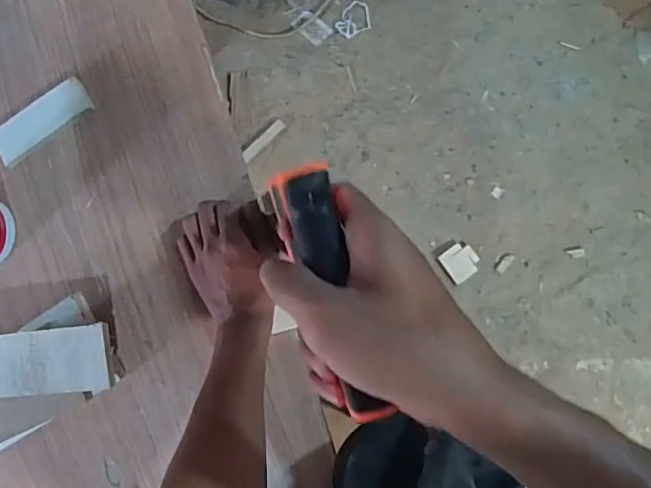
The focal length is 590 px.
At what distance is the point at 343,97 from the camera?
1356 millimetres

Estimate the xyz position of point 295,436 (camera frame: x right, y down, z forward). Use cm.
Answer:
(-3.1, 20.6, 60.6)

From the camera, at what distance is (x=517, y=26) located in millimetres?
1348

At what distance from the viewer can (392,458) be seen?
0.506 meters

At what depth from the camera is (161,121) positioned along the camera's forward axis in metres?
0.603

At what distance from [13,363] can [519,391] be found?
0.527m

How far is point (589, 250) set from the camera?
1.384m

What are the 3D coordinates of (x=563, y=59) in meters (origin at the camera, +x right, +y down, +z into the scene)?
(0.595, -0.495, 1.359)

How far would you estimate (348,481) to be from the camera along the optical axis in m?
0.513

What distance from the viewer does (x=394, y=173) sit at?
53.38 inches

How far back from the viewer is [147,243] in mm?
608

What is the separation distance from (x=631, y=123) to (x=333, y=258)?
55.44 inches

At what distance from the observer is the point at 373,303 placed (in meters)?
0.233

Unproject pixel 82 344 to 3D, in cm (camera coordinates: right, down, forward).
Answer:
(-24.4, 9.4, 55.1)
